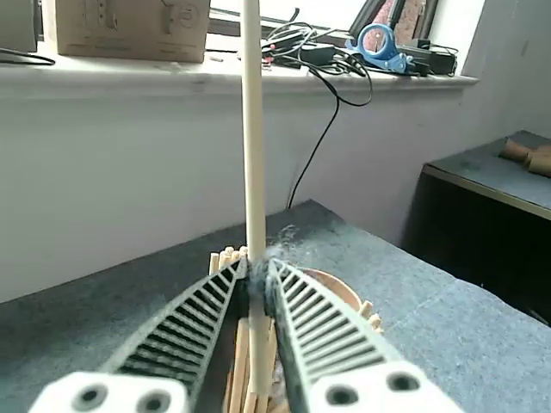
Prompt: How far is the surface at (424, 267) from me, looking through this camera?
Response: 63.6 centimeters

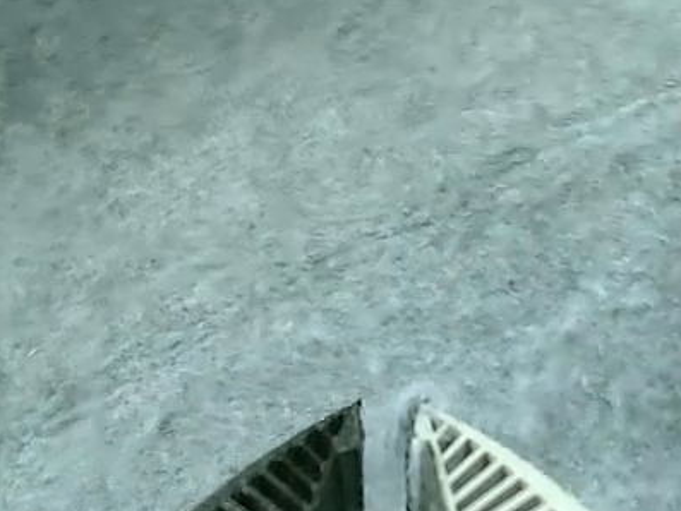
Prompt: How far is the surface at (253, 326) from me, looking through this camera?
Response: 24.8 centimeters

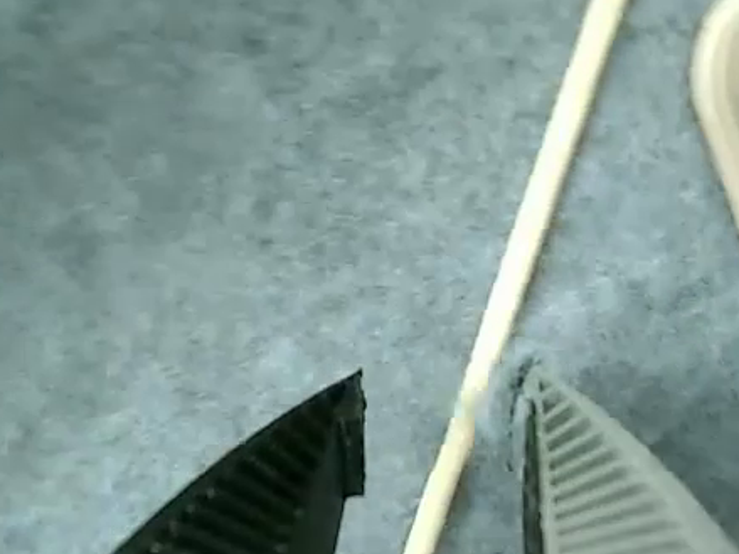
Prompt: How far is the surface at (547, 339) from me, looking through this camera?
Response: 14.7 centimeters

